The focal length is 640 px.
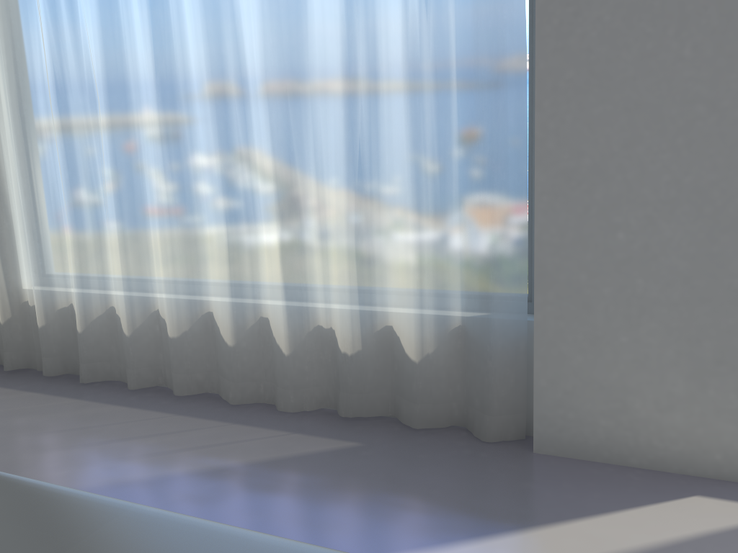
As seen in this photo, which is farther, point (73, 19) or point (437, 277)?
point (73, 19)

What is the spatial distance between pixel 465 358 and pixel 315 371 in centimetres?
72

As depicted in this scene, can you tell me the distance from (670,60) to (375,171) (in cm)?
116

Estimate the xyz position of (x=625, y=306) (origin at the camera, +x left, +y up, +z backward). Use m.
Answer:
(-0.92, -0.11, -2.29)

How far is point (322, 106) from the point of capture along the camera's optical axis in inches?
107

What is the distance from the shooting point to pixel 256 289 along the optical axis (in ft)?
10.0

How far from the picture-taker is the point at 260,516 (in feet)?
7.08

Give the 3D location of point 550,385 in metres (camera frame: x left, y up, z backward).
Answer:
(-0.70, -0.42, -2.45)

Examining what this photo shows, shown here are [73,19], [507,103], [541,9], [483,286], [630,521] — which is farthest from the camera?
[73,19]

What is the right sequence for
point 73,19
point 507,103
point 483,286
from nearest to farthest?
1. point 507,103
2. point 483,286
3. point 73,19

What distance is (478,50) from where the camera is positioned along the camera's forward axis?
2.38 m

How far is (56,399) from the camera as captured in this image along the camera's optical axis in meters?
3.35

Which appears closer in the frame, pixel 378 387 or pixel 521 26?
pixel 521 26

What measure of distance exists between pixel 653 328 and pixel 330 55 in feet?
5.41

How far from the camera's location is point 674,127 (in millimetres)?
2122

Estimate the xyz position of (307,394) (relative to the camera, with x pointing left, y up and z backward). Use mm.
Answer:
(289, -553, -3000)

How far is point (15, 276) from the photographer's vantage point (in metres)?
3.70

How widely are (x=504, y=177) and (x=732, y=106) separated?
773 millimetres

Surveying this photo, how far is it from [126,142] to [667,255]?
2.50 metres

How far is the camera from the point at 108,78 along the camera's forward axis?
310cm

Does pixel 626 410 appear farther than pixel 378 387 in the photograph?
No

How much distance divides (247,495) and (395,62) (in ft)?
5.73

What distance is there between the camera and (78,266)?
341 cm
